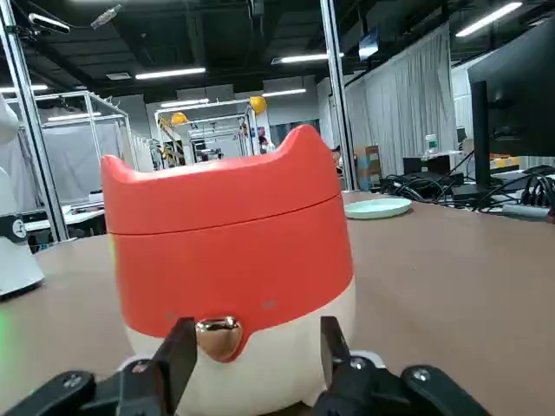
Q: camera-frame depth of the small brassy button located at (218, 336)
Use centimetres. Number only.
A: 17.8
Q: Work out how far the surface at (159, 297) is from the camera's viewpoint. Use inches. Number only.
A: 7.5
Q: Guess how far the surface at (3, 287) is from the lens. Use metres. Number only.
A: 0.629
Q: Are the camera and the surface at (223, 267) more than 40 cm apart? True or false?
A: False
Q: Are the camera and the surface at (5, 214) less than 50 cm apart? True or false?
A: False
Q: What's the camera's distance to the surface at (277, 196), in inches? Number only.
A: 7.1
